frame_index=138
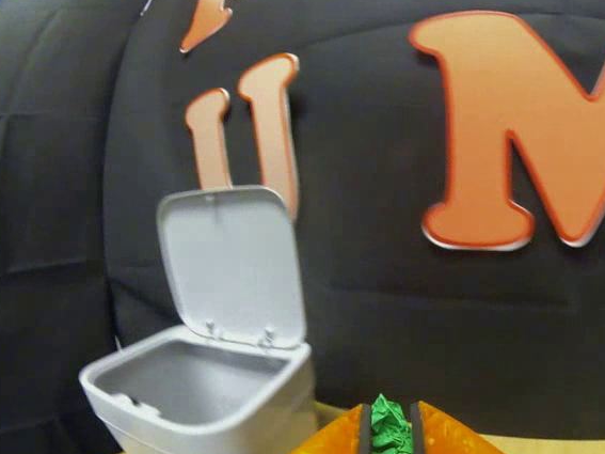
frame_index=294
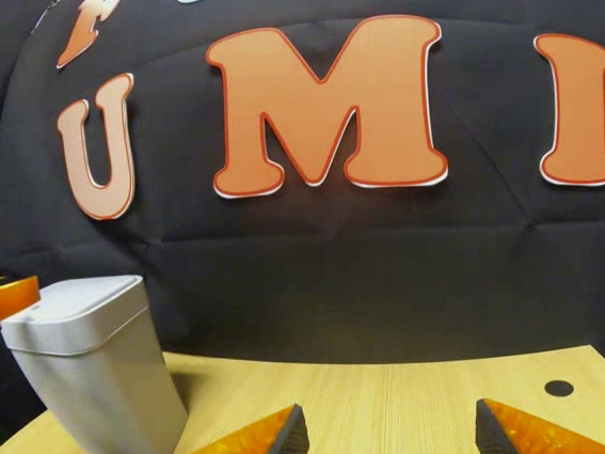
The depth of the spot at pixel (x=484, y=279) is 20.9 inches.
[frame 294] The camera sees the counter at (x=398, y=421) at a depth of 17.7 inches.
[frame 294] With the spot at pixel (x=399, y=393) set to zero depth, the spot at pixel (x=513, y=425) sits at -17.3 inches.
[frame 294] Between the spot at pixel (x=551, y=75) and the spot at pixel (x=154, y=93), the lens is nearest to the spot at pixel (x=551, y=75).
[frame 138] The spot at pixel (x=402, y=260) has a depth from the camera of 16.3 inches.
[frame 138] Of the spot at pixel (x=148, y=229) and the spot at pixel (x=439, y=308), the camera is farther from the spot at pixel (x=148, y=229).
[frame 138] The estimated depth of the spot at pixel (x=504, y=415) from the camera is 14.7 inches.
